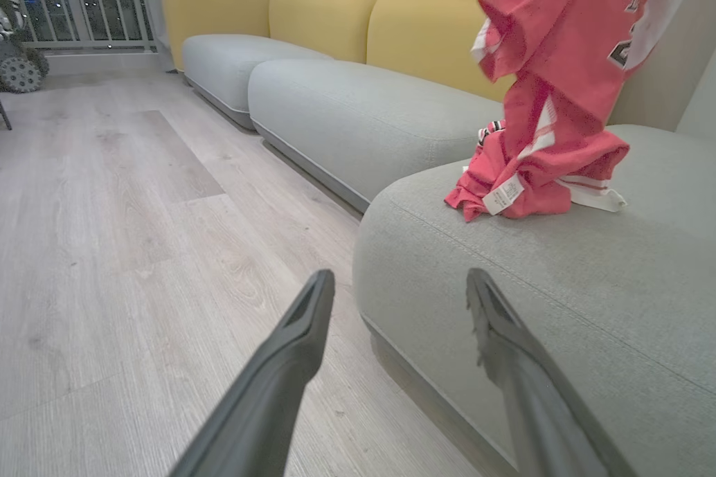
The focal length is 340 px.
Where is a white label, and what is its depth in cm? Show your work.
Position in the image: (502, 196)
Edges: (487, 208), (520, 183)
Size in pixels = √((520 - 487)² + (208 - 183)²) = 41 px
True size ≈ 4.9 cm
Depth = focal length · true size / size in pixels = 340 · 4.9 / 41 = 40.6 cm
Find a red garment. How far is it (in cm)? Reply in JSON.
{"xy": [557, 42], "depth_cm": 34.3}
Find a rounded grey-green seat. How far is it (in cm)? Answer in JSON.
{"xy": [656, 289], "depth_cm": 35.2}
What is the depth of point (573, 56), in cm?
34.7
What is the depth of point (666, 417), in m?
0.292
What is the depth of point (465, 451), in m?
0.538
